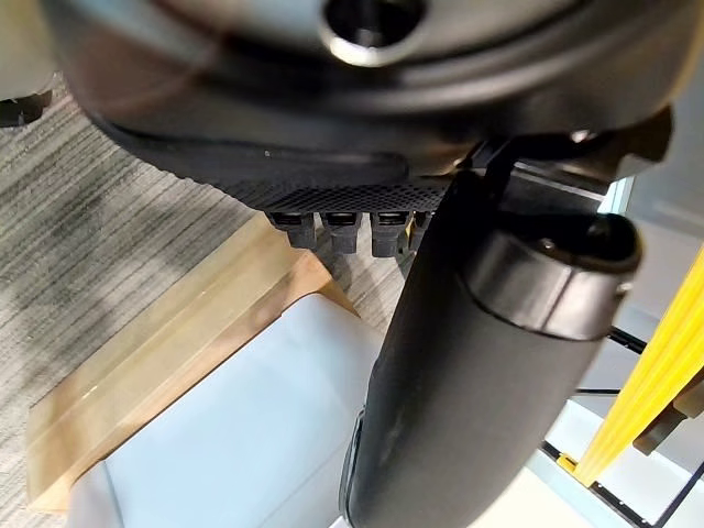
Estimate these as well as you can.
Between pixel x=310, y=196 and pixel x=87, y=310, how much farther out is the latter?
Approximately 41.6 centimeters.
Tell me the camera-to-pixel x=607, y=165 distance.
The camera is 4.9 centimeters from pixel x=607, y=165.
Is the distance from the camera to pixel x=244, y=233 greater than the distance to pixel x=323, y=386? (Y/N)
Y
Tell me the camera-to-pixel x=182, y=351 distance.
45.8 centimeters from the camera.
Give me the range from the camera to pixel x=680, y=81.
Somewhere near 4.0 centimeters.
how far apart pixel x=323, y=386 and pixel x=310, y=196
The distance is about 36.6 centimeters.
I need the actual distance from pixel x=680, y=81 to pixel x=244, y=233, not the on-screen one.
Close to 58.1 centimeters.
